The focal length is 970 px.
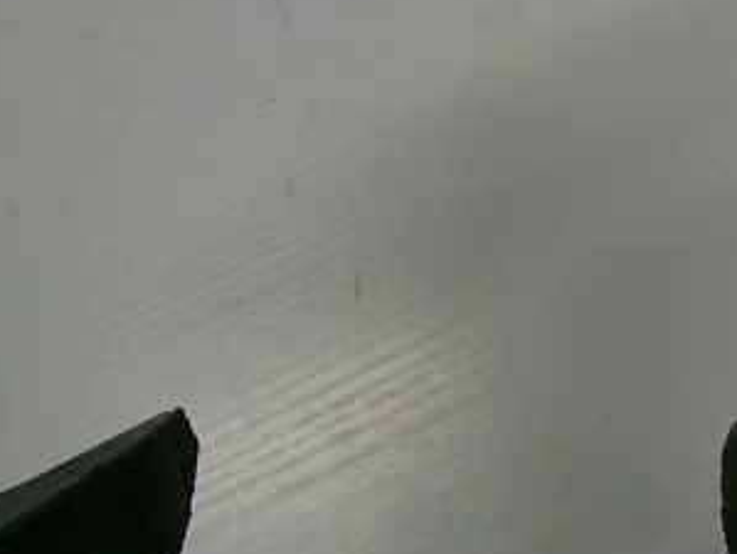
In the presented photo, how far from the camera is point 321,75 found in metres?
0.32

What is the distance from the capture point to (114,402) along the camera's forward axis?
309 mm

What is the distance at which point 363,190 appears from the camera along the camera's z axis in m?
0.31

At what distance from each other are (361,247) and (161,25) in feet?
0.34

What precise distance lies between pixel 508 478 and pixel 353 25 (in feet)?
0.51

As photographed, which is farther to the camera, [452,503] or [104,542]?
[452,503]

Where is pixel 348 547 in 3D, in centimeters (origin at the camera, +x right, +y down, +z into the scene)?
(-0.6, 8.1, 28.9)

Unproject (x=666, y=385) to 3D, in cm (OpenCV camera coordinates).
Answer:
(9.1, 3.3, 28.6)

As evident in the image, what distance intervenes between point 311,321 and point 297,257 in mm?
21

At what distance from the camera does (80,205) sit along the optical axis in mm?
324

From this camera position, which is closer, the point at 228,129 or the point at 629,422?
the point at 629,422

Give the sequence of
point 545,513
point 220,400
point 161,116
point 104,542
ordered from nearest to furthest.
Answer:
1. point 104,542
2. point 545,513
3. point 220,400
4. point 161,116

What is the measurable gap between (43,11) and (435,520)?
8.41 inches

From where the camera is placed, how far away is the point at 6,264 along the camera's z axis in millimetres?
323

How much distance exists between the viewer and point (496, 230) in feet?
1.00

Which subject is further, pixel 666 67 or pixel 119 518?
pixel 666 67

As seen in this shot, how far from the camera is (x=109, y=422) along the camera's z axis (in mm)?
307

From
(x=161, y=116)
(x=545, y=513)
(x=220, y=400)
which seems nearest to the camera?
(x=545, y=513)

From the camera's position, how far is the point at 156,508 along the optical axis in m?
0.14

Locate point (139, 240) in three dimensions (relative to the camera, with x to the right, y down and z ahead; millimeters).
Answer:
(-72, -11, 319)

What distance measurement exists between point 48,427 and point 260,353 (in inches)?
2.72

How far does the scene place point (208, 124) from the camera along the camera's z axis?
325 millimetres
